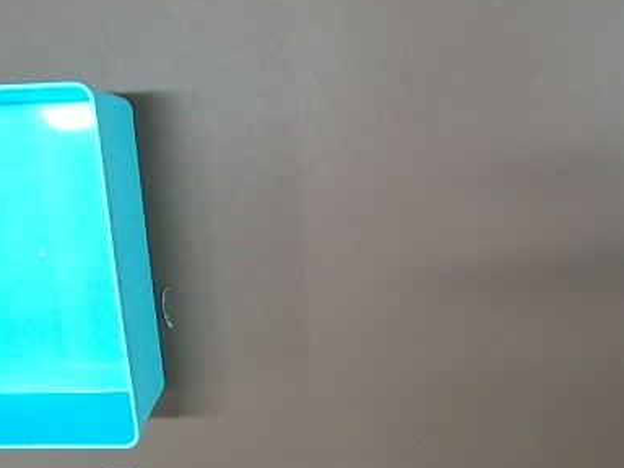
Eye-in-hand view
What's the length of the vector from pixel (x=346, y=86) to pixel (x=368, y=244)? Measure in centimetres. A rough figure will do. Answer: The actual distance between pixel (x=346, y=86) and pixel (x=368, y=244) is close to 15 cm.
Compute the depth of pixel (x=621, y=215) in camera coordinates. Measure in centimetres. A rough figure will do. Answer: The distance between the camera and pixel (x=621, y=215) comes out to 59 cm.
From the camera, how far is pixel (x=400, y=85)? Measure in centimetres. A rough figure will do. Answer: Pixel (x=400, y=85) is at a depth of 59 cm.
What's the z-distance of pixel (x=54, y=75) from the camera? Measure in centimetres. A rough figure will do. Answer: The camera sees pixel (x=54, y=75) at a depth of 63 cm.
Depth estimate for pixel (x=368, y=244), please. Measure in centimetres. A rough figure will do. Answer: From the look of it, pixel (x=368, y=244) is 62 cm from the camera.
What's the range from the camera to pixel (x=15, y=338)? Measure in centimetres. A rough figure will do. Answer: The estimated depth of pixel (x=15, y=338) from the camera is 68 cm.
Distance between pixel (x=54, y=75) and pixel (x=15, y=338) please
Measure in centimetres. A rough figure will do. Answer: The distance of pixel (x=54, y=75) from pixel (x=15, y=338) is about 27 cm.
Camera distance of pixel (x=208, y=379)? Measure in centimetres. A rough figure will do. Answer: The depth of pixel (x=208, y=379) is 66 cm.
